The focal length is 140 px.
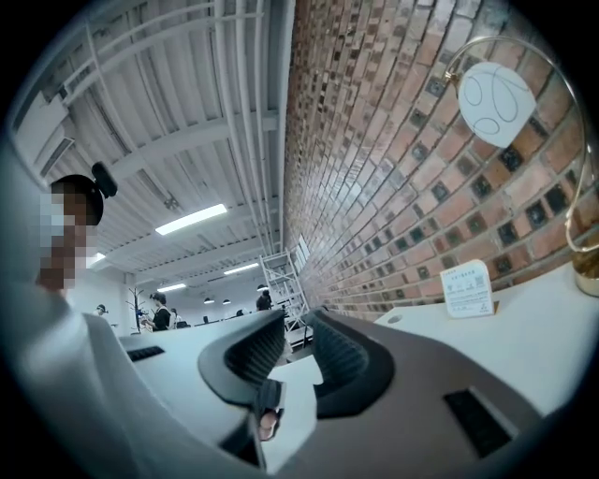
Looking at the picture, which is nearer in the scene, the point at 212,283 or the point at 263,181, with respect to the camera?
the point at 263,181

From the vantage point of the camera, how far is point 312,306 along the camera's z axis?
230.0cm

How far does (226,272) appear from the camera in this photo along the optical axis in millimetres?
3901

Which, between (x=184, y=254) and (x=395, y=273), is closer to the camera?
(x=395, y=273)

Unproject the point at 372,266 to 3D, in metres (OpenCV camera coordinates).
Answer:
(0.359, 0.137, 0.639)

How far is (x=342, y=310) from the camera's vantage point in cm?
111.9

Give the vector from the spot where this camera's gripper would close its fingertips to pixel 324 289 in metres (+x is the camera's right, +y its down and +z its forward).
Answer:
(0.272, 0.498, 1.346)

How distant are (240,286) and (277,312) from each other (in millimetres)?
4594

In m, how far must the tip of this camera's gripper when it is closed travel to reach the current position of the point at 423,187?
0.47

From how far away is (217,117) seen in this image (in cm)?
122.7

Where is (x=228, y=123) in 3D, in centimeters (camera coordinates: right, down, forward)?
(-68.7, -112.1, 106.3)

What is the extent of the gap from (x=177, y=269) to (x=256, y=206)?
3.35 meters

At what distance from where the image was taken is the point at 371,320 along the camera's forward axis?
0.74 m

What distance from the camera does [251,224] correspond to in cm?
340.7

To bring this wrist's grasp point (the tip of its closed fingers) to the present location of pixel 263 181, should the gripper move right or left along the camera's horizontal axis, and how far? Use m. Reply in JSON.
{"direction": "left", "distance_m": 0.500}

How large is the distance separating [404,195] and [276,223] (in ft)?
10.92

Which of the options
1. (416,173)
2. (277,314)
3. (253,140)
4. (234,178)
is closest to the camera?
(277,314)

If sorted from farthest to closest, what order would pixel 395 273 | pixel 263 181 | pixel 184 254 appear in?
pixel 184 254 → pixel 263 181 → pixel 395 273

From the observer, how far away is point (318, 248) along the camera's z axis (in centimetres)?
128.1

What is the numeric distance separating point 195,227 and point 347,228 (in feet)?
9.98

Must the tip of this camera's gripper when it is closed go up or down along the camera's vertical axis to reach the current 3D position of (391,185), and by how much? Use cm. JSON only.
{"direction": "up", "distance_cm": 23.5}

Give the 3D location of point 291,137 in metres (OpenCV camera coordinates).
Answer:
(-0.073, -0.910, 1.125)

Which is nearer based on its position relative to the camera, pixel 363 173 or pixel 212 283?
pixel 363 173

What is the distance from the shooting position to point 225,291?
154.96 inches

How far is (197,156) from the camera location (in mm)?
1532

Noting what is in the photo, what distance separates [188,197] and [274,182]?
156.9 cm

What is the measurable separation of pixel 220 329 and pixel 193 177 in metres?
2.51
